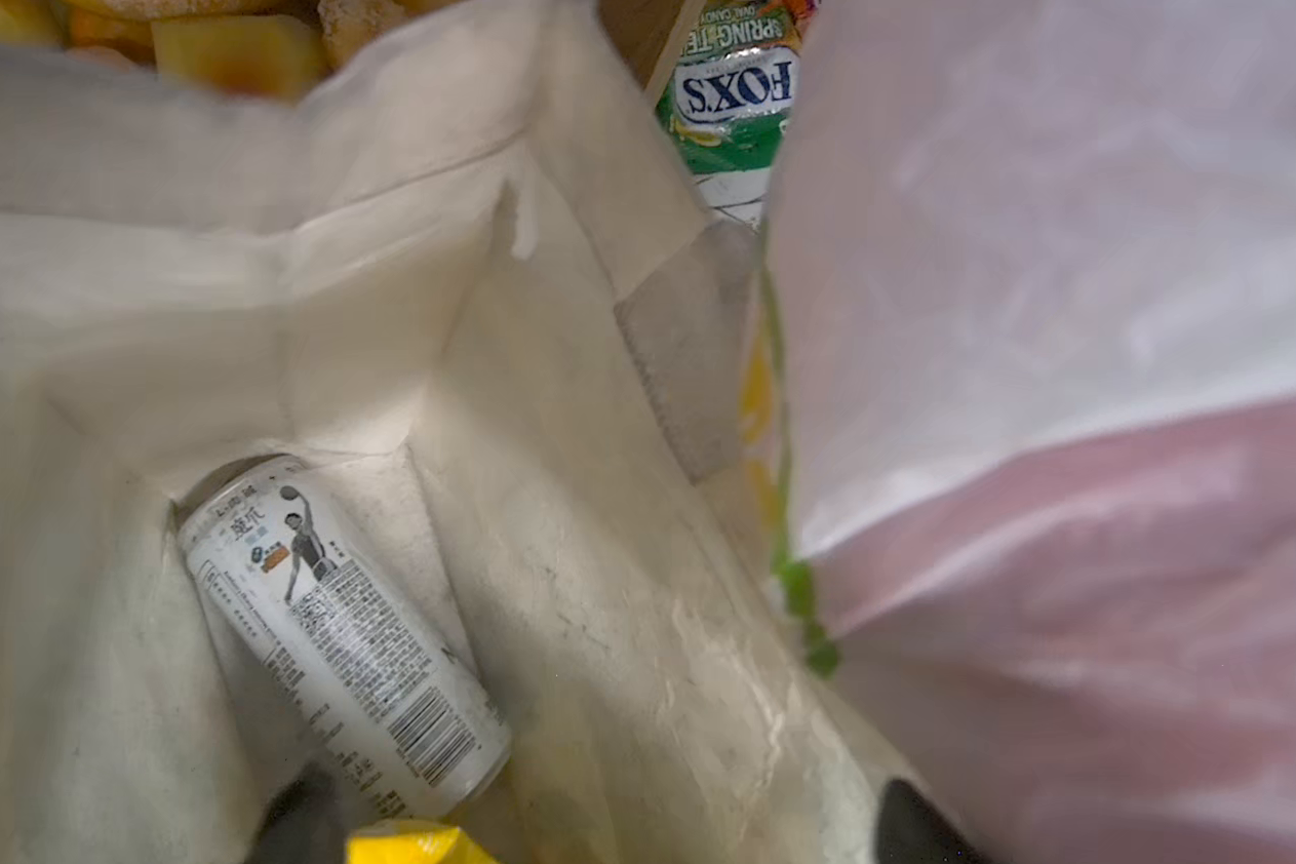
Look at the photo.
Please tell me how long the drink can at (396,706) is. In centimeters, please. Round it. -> 14
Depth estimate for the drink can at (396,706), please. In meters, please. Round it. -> 0.25
